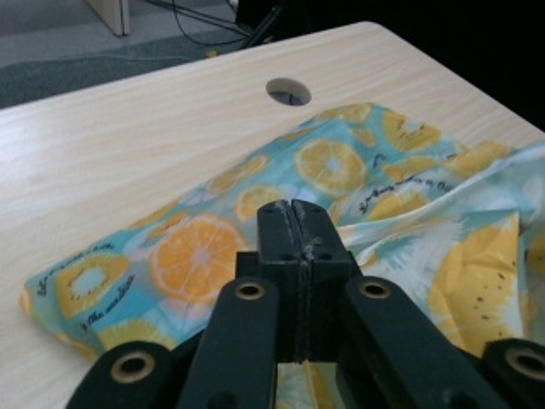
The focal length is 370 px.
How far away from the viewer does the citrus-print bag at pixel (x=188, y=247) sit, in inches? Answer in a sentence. Measured from the camera, the citrus-print bag at pixel (x=188, y=247) is 7.8 inches away.
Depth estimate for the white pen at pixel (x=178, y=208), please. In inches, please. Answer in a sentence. I don't see any white pen in this image.
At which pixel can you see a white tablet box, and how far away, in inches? No white tablet box in view, so I can't say.
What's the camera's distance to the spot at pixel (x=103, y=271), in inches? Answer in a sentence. In this image, the depth of the spot at pixel (x=103, y=271) is roughly 7.8 inches.
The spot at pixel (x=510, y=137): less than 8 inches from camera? no
